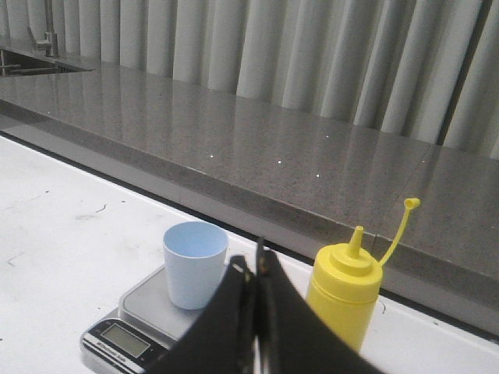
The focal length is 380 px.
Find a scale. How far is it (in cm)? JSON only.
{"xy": [141, 306], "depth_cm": 44.9}
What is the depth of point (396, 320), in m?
0.534
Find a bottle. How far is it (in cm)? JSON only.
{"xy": [343, 299], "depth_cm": 33.9}
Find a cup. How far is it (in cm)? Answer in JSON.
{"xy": [196, 264], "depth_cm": 40.9}
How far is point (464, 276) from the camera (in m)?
0.506
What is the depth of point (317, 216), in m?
0.590
